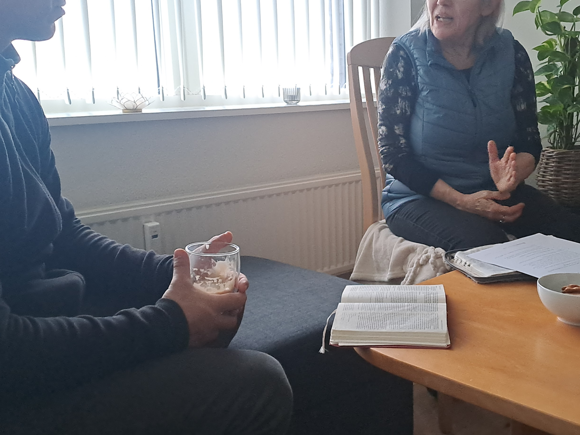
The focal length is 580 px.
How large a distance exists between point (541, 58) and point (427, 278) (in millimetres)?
940

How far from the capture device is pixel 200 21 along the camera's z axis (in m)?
2.09

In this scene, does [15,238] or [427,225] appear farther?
[427,225]

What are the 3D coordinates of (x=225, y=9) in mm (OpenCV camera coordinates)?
(-231, -761, 2165)

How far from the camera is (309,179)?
2325 mm

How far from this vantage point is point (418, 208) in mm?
1675

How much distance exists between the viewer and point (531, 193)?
174cm

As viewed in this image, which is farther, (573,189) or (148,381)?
(573,189)

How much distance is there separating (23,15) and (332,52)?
1.71 m

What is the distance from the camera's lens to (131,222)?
190cm

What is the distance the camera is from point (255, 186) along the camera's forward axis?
2189 mm

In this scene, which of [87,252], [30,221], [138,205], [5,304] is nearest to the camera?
[5,304]

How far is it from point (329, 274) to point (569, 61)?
1.14m

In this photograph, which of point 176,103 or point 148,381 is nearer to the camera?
point 148,381

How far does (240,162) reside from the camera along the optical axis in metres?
2.18

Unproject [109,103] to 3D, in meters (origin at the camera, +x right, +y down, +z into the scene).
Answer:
(-0.59, -0.37, 2.00)

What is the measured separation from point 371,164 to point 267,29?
0.71 metres

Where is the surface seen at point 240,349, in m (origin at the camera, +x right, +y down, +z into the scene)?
(-0.08, 0.23, 1.04)

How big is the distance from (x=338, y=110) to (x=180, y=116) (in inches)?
28.2

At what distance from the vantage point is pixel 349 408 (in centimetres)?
129

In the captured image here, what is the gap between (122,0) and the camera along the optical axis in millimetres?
1936

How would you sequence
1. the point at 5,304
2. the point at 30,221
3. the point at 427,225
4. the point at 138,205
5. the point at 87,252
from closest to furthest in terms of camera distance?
the point at 5,304
the point at 30,221
the point at 87,252
the point at 427,225
the point at 138,205

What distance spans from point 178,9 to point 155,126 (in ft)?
1.40
